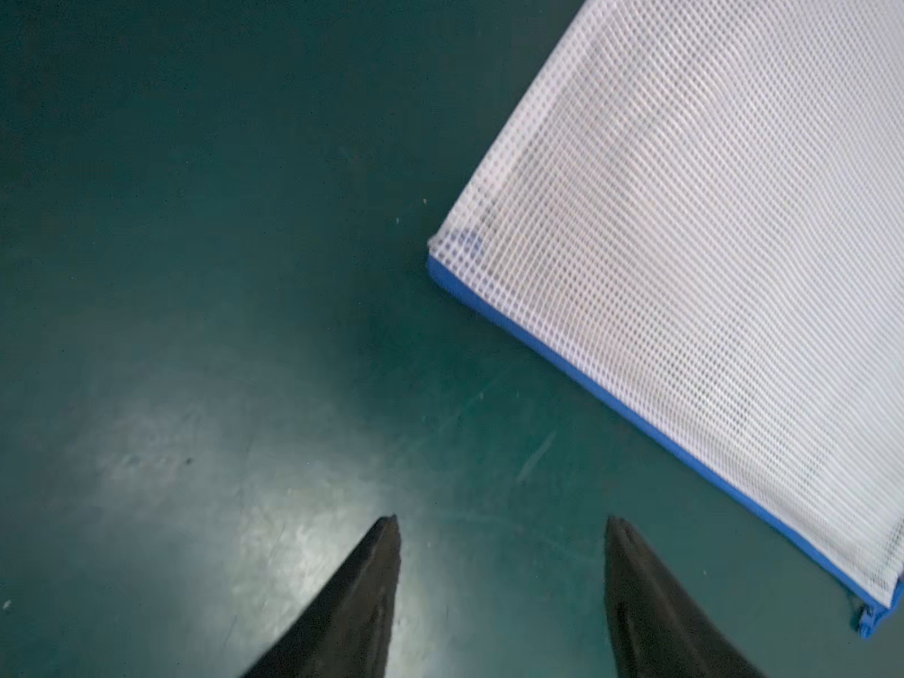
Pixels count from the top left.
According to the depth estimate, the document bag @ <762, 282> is 0.172 meters from the camera.
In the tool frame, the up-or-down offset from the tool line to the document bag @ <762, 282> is 0.029 meters up.
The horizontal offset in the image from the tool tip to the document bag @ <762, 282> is 0.115 meters right.
